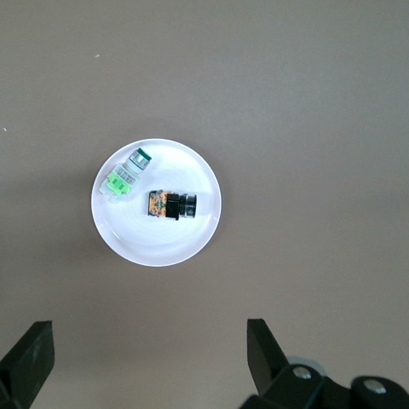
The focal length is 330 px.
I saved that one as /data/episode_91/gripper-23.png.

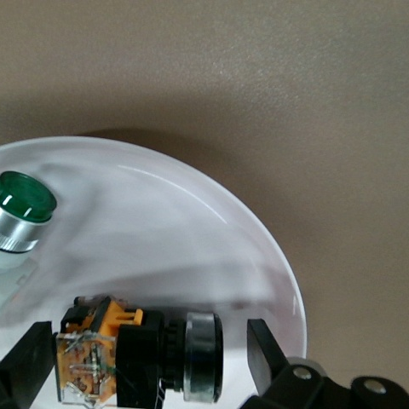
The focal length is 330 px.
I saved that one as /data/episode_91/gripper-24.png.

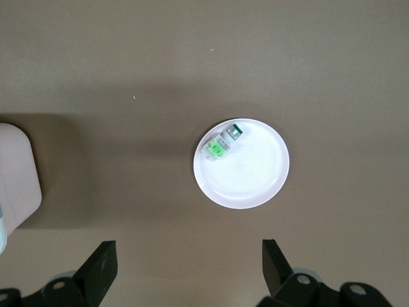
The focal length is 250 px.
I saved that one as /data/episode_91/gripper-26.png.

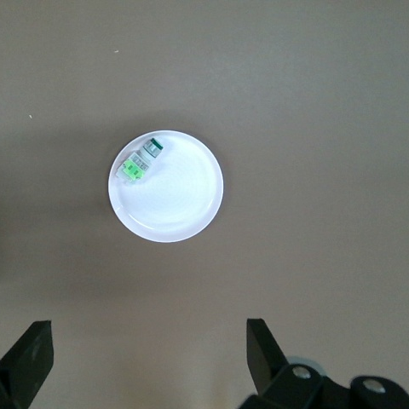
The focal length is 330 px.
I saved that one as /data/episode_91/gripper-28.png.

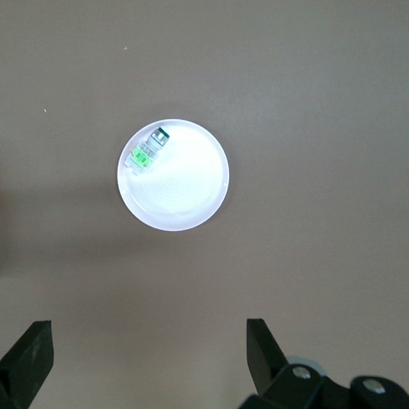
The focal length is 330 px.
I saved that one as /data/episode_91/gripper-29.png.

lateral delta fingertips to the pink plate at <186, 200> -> right 4.0 cm
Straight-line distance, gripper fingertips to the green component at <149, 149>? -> 39.2 cm
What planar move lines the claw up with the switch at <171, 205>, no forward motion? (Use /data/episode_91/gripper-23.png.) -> right 1.4 cm, up 2.7 cm
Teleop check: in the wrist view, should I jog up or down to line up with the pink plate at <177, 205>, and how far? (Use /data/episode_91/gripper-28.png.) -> up 1.4 cm
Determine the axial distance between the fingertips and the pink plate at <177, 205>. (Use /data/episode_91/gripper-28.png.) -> 39.5 cm
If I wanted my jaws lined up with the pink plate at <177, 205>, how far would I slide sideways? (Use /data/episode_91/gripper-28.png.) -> right 2.5 cm
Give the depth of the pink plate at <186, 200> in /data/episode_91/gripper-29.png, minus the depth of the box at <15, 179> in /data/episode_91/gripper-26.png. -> 13.6 cm
